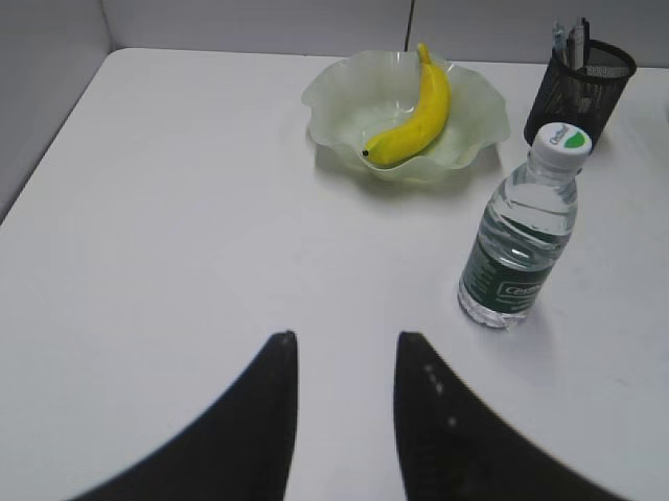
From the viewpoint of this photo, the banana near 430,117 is 55.5 cm away.
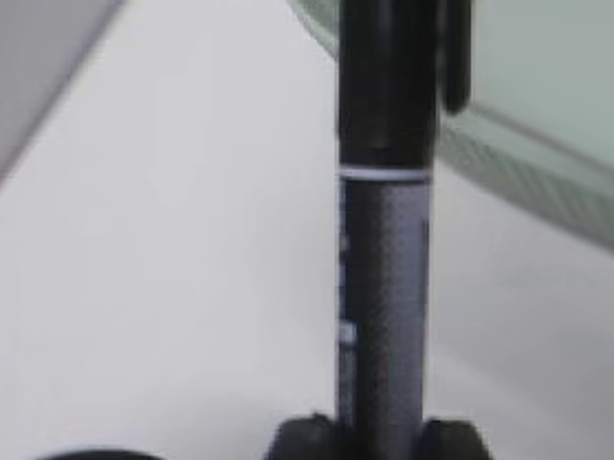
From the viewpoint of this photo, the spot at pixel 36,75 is 37.6 cm away.
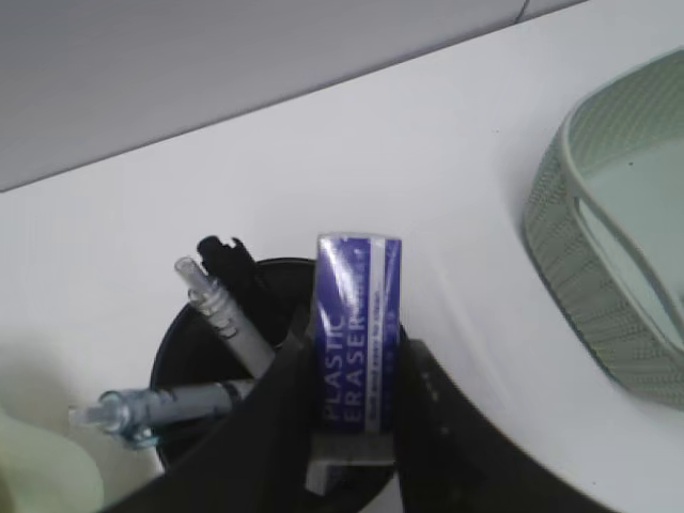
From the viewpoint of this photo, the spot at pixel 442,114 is 32.5 cm away.
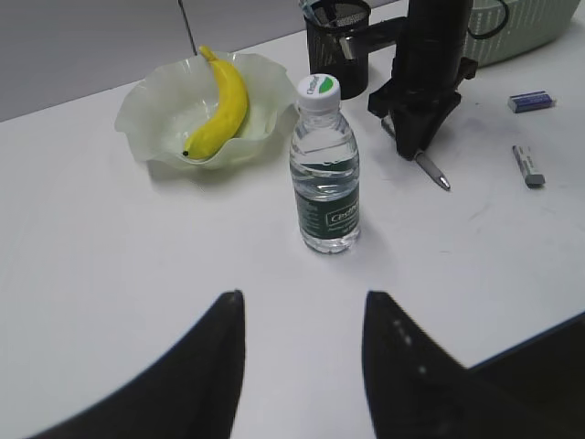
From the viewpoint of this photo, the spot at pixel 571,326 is 36.9 cm away.
